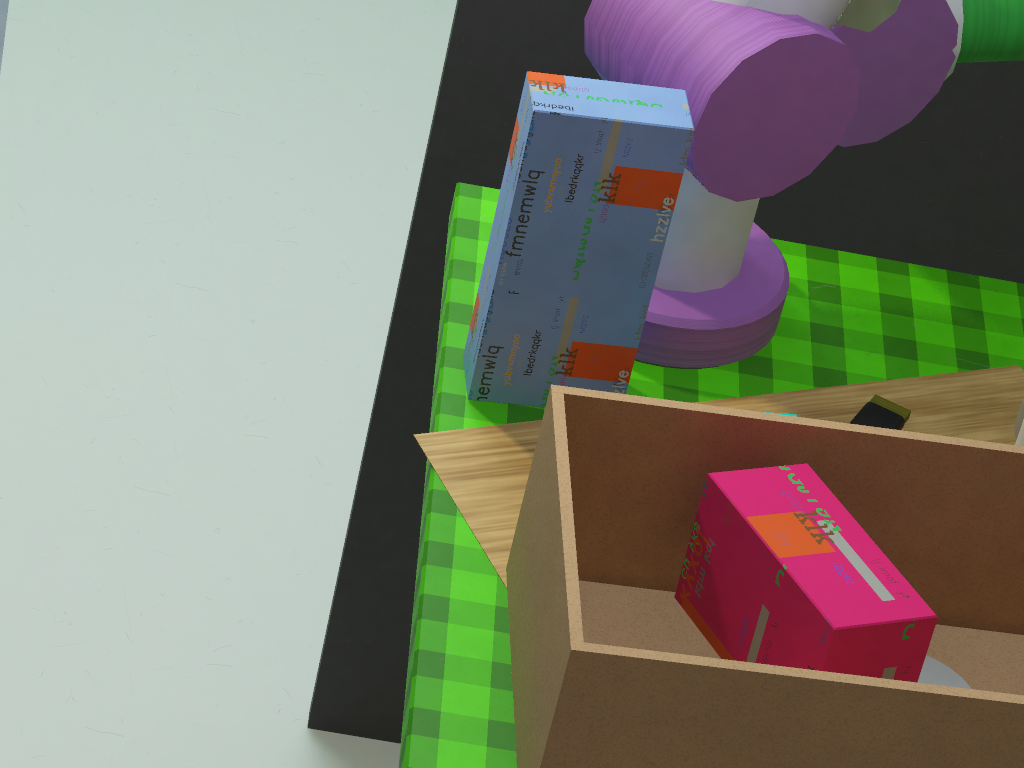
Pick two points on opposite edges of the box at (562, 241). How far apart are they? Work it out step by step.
True size ≈ 9.2 cm
Opposite edges: (492, 226), (659, 263)
Apparent size = √((659 − 492)² + (263 − 226)²) = 171 px
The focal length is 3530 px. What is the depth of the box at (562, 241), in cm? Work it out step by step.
Depth = focal length × true size / apparent size = 3530 × 9.2 / 171 = 189.9 cm
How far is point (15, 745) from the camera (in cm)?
256.3
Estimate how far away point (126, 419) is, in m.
2.895
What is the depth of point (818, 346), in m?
2.038
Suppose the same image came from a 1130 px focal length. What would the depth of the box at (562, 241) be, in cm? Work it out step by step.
Depth = focal length × true size / apparent size = 1130 × 9.2 / 171 = 60.8 cm
